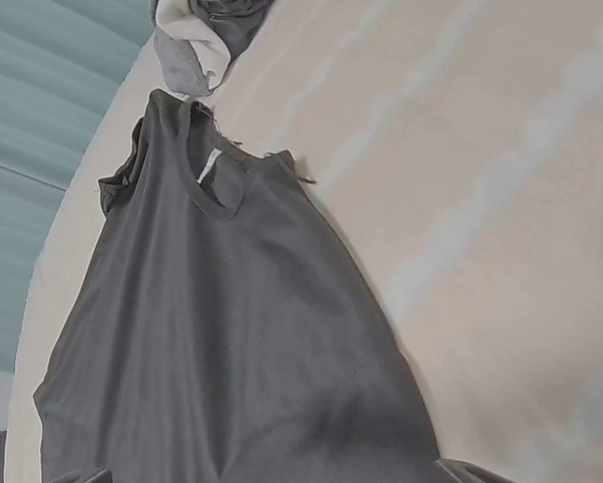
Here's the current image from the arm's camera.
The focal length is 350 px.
Question: What's the depth to the point at (x=452, y=87) in centimeters? Digits only.
Answer: 15

Question: Need to know the nearer one: the point at (x=298, y=364) or the point at (x=117, y=277).
Answer: point at (x=298, y=364)

Question: Note to self: check how much farther the point at (x=88, y=443) is from the camera than the point at (x=277, y=394). Measure in centimeters. Digits only.
Answer: 13

Question: Which would the camera see as farther away: the point at (x=218, y=253) or the point at (x=294, y=243)?
Answer: point at (x=218, y=253)

Question: Say how far the point at (x=294, y=243) is from the point at (x=277, y=394). Measure in centimeters. Digits only.
Answer: 7

